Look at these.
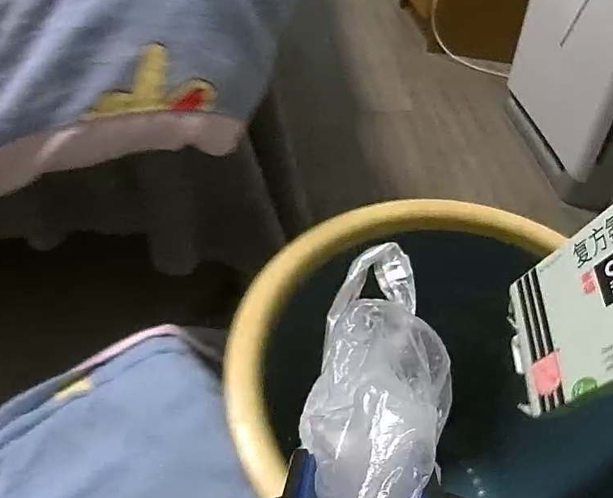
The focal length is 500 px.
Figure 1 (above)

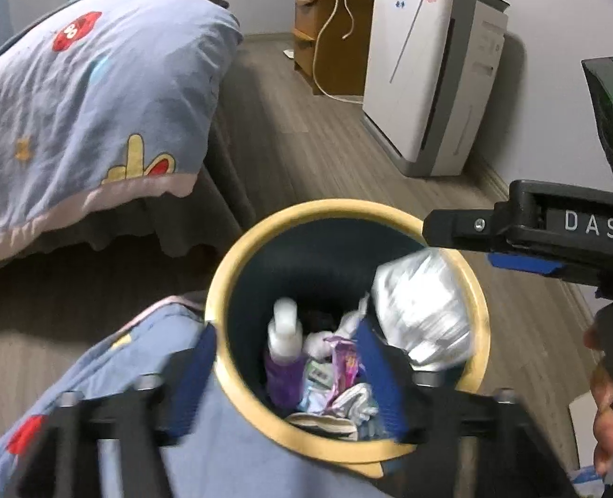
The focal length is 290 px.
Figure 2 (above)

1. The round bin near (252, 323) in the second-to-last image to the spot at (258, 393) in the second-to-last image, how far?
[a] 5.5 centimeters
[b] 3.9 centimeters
b
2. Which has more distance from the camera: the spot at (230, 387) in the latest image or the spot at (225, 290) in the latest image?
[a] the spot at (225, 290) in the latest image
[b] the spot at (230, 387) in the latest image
a
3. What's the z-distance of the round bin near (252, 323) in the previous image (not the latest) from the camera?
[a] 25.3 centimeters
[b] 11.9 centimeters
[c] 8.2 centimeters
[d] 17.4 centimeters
a
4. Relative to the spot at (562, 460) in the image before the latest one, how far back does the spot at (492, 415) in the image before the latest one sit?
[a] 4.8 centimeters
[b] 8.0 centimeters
b
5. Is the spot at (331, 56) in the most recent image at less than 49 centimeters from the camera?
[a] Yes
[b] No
b
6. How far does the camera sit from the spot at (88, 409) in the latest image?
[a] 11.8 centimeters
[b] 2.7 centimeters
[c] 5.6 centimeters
c
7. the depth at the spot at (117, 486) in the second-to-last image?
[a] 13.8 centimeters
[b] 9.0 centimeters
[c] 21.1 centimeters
c
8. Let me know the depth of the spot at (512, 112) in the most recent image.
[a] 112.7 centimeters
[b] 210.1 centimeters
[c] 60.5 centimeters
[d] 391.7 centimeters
c
